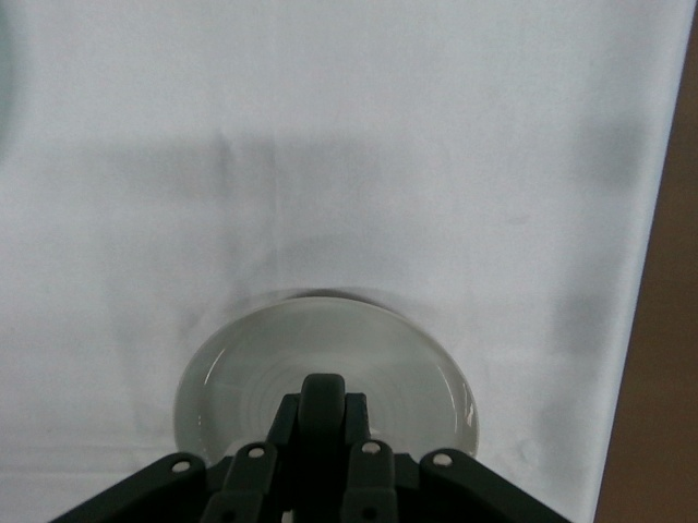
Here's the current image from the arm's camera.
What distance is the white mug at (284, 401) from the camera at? white mug not found
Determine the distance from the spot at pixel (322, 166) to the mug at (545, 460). mug not found
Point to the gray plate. (241, 369)
